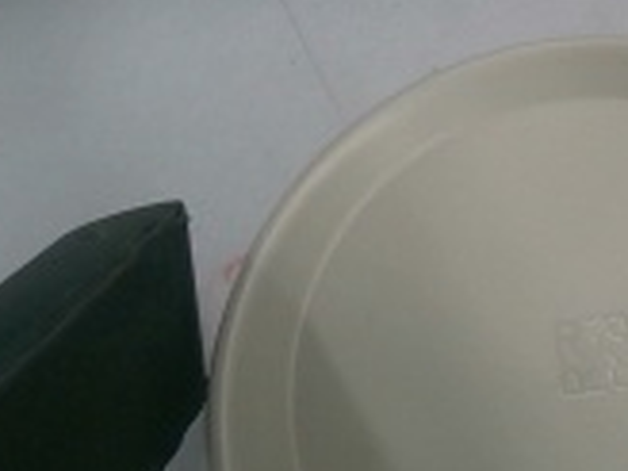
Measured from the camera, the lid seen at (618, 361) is 8 cm away.
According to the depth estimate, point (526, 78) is 9 cm from the camera.
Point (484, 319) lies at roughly 8 cm from the camera.
